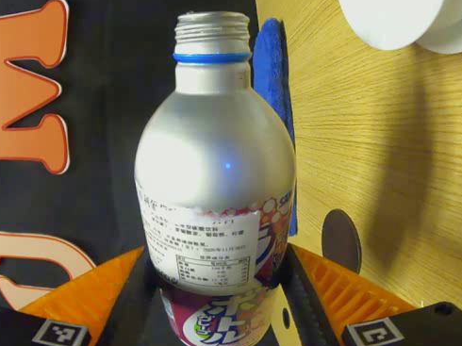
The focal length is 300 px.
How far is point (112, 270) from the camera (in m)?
0.115
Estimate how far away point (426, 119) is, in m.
0.148
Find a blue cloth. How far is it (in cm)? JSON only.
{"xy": [272, 41], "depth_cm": 39.0}
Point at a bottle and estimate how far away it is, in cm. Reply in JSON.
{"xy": [214, 149], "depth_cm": 9.2}
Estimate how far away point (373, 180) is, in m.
0.207
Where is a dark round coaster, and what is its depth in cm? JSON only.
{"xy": [339, 236], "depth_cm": 25.5}
